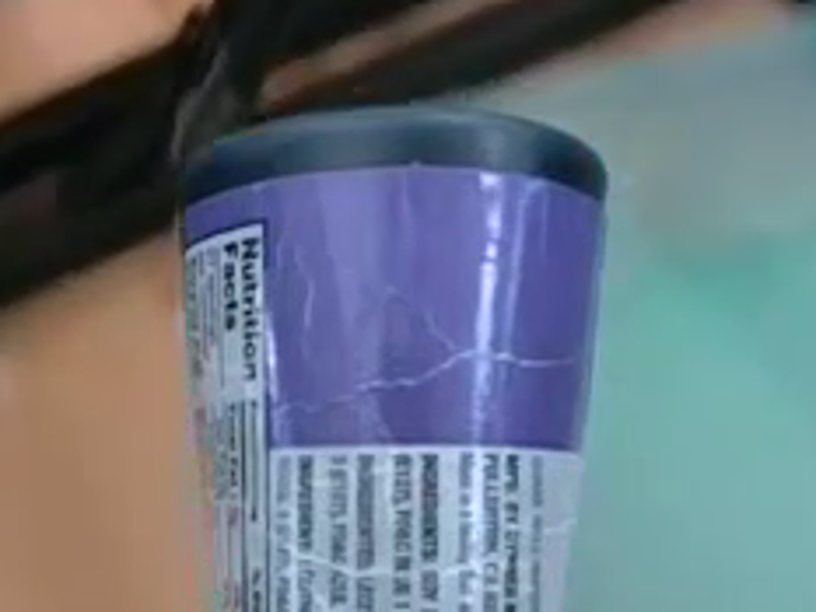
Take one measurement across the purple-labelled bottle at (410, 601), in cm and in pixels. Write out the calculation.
Actual span ≈ 2.4 cm
Edge pixels: (218, 601), (562, 601)
Span in pixels = 562 − 218 = 344 px
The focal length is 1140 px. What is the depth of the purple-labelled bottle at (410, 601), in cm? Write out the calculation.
Distance = focal length × actual span / span in pixels = 1140 × 2.4 / 344 = 8.0 cm
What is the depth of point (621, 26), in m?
0.382
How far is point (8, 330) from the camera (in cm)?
37.6
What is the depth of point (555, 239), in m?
0.077
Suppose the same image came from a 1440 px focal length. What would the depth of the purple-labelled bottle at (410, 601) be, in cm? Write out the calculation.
Distance = focal length × actual span / span in pixels = 1440 × 2.4 / 344 = 10.0 cm
